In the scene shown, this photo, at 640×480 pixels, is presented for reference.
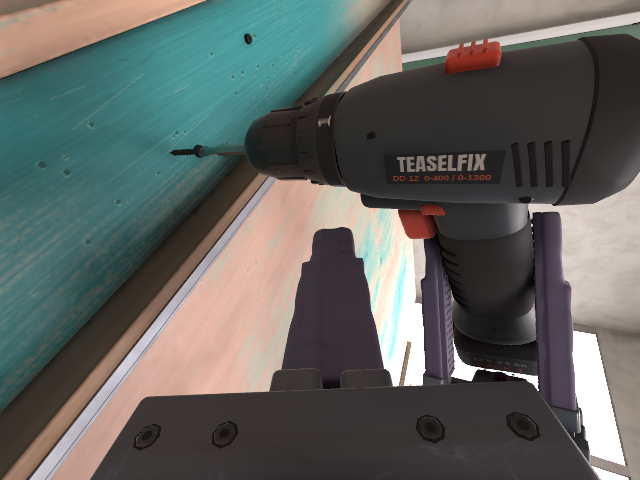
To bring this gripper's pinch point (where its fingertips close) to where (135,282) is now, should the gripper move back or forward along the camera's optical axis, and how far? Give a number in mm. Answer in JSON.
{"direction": "forward", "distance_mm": 20}

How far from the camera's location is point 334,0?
0.422 metres

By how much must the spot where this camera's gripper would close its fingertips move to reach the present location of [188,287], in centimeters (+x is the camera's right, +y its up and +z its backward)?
(-9.5, -3.1, -2.3)

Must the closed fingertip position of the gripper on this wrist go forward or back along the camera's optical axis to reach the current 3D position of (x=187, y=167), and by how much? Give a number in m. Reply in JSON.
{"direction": "forward", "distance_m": 0.057}

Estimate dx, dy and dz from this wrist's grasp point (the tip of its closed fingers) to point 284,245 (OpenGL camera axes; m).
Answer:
(-0.055, -0.007, -0.220)

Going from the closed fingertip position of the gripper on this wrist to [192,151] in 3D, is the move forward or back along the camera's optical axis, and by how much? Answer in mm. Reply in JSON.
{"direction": "forward", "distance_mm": 28}

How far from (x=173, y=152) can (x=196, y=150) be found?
2.5 centimetres

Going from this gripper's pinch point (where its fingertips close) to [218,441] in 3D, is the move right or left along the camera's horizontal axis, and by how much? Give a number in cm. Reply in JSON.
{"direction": "left", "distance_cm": 2.6}

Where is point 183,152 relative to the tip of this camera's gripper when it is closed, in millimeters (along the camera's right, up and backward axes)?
(-102, 61, -33)

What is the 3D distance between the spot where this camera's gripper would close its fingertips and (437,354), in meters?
0.097

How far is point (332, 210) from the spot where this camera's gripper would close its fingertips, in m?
0.357

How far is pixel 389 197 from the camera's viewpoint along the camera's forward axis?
139mm

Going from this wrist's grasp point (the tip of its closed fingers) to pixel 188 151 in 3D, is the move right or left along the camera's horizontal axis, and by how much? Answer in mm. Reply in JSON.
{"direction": "left", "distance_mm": 98}

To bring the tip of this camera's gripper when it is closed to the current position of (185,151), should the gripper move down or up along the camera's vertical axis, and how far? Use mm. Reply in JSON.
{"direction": "up", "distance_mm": 62}

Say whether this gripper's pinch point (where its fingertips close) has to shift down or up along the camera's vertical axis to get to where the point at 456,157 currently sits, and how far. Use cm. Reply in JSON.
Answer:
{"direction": "up", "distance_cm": 3.1}

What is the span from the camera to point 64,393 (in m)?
0.141

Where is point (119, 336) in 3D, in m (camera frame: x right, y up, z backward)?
(-0.109, -0.053, -0.158)

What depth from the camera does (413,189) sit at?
0.126 metres
